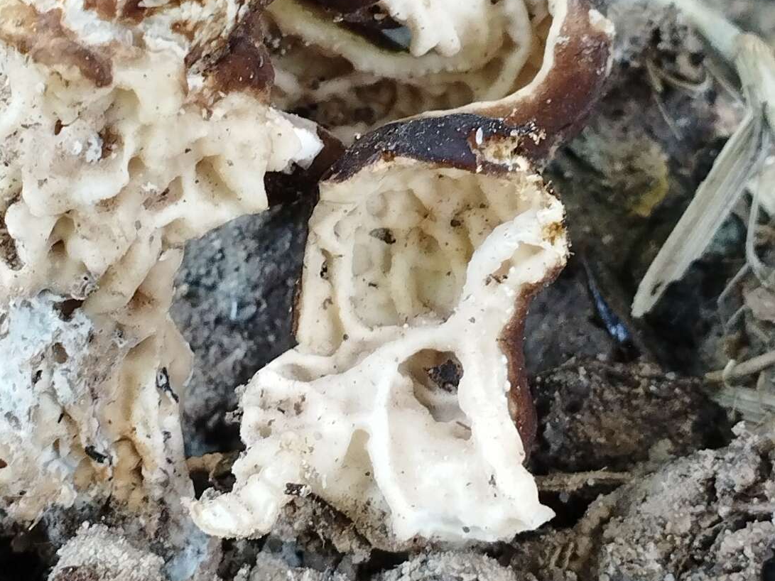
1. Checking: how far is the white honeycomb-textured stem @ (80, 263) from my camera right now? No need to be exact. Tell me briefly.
Depth: 157 mm.
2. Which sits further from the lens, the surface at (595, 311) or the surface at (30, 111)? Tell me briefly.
The surface at (595, 311) is the more distant one.
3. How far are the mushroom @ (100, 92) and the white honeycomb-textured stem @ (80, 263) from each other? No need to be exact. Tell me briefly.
They're about 19 mm apart.
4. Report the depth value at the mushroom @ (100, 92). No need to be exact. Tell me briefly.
Roughly 146 mm from the viewpoint.
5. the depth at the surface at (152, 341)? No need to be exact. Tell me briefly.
I'd estimate 168 mm.
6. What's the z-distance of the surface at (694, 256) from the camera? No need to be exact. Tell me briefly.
Its depth is about 181 mm.
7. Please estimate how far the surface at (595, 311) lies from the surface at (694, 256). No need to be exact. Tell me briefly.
roughly 12 mm
